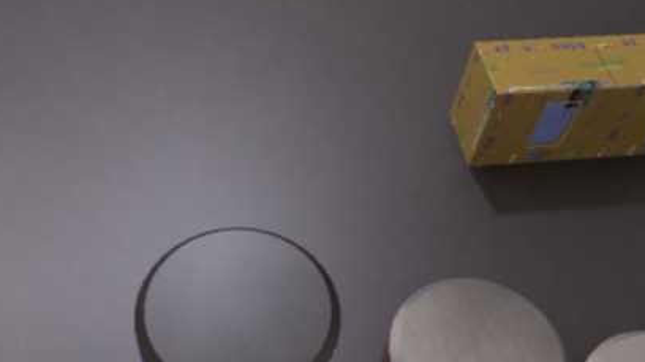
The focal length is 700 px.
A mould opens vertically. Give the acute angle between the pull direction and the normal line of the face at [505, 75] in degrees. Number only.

0

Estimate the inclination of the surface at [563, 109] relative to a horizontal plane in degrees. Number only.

90

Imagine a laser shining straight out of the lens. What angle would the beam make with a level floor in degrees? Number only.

50

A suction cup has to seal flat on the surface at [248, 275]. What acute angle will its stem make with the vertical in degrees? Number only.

0

